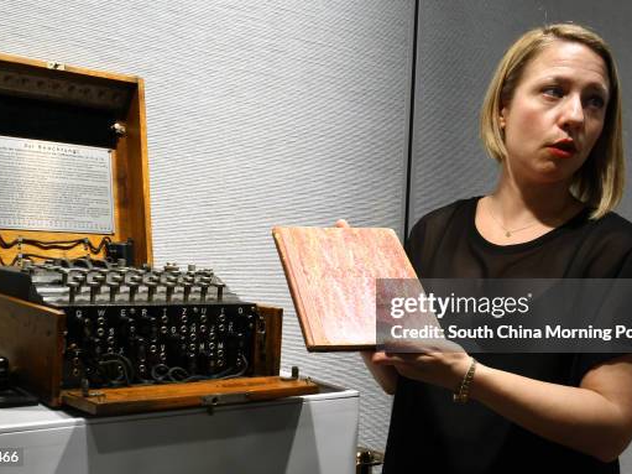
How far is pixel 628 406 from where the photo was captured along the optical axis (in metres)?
1.07

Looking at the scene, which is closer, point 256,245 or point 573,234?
point 573,234

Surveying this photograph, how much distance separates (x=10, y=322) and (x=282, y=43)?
1.13 meters

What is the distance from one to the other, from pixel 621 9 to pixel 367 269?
190 centimetres

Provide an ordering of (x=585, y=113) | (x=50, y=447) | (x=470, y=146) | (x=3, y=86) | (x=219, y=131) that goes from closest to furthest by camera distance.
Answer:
(x=50, y=447), (x=585, y=113), (x=3, y=86), (x=219, y=131), (x=470, y=146)

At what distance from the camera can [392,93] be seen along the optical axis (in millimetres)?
2327

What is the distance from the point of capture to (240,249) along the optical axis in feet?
6.55

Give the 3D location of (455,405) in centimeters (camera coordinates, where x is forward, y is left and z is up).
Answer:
(122, -22, -26)

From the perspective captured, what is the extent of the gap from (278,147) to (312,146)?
113 mm

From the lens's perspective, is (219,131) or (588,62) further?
(219,131)

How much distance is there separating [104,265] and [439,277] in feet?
2.06

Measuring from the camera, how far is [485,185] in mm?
2447

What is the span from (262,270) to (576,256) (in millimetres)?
1030

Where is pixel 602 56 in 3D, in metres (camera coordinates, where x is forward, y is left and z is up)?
(1.26, -0.46, 0.29)

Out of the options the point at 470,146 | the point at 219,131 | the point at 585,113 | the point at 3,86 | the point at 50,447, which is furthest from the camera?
the point at 470,146

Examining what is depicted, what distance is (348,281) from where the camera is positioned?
3.67ft

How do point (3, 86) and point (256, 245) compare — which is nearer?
point (3, 86)

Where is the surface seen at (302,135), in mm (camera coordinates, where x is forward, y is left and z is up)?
(2115, 37, 276)

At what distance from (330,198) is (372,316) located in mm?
1146

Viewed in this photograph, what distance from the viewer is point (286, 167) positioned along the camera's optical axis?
2081 mm

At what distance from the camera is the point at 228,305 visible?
1.32 m

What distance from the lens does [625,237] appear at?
114 cm

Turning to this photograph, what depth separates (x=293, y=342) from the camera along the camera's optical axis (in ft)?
6.79
